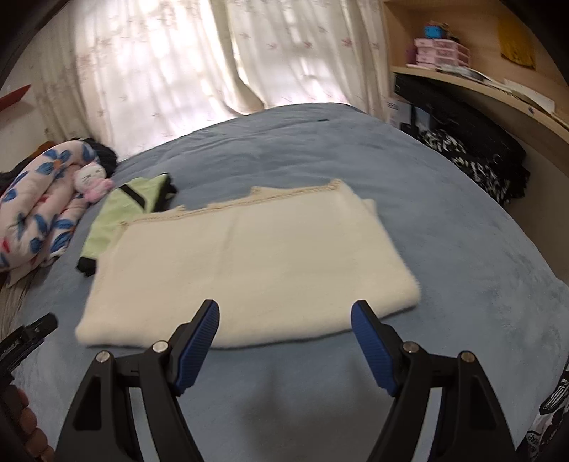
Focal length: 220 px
Operator: At what distance from the camera does pixel (121,155) appear?
Robot: 98 centimeters
Operator: Measure how far pixel (412,274) and pixel (430,214) are from each other.
Robot: 15 centimeters
Operator: Camera distance of pixel (429,139)?
Robot: 75 centimeters
Operator: Would you say pixel (412,274) sits under 40 centimeters away from the camera?
Robot: Yes
Operator: Pixel (242,252) or pixel (378,282), farther from camera?
Robot: Pixel (242,252)
Operator: Please compare pixel (431,341) and pixel (430,214) and say which is nearer to the camera.
Robot: Pixel (431,341)
Operator: need distance pixel (431,341) to pixel (121,155)
Robot: 157 centimeters
Operator: Tell me the distance between pixel (242,252) and pixel (378,282).
Robot: 20 centimeters
